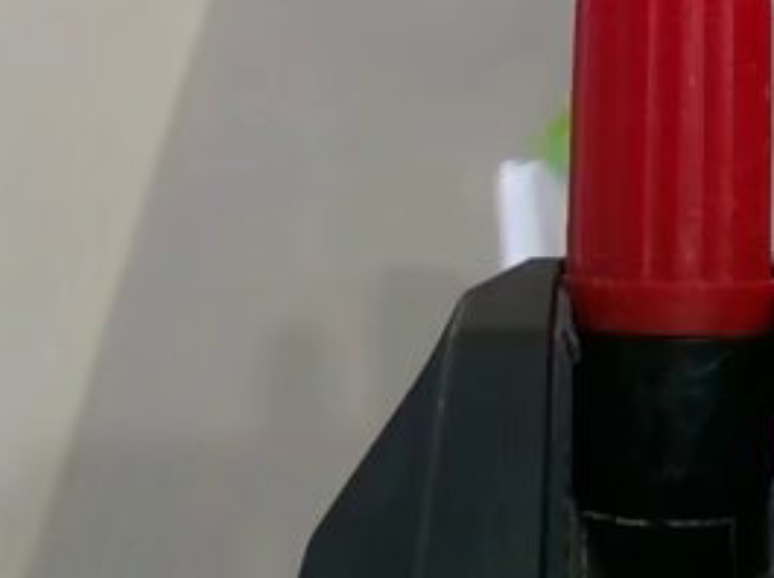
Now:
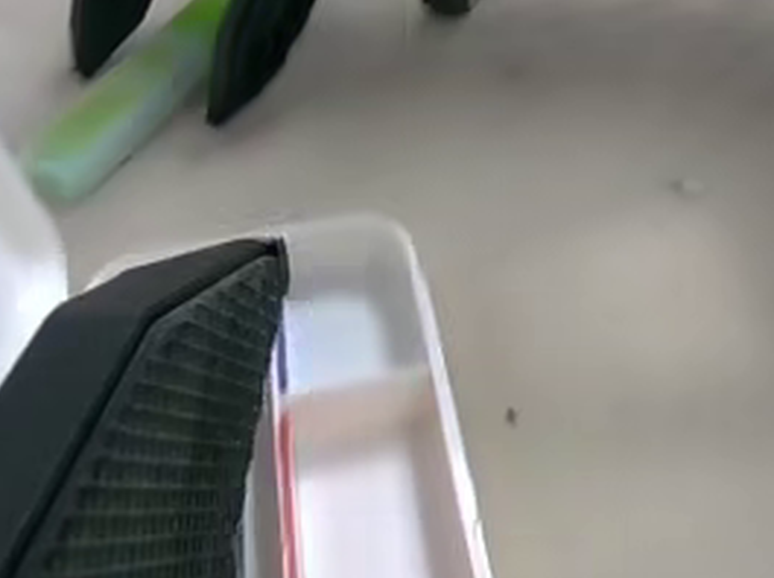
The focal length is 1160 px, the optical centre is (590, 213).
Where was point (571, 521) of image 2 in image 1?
out of view
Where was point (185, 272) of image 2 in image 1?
on the gripper
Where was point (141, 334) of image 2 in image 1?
on the gripper
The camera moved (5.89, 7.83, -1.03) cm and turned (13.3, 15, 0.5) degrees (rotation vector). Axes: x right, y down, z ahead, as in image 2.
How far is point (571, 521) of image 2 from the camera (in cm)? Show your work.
Same point in image 1: out of view, so can't triangulate
Estimated depth ≈ 25.9 cm
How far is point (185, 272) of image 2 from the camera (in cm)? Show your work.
Same point in image 1: it moves with the camera, so can't triangulate
Estimated depth ≈ 8.9 cm
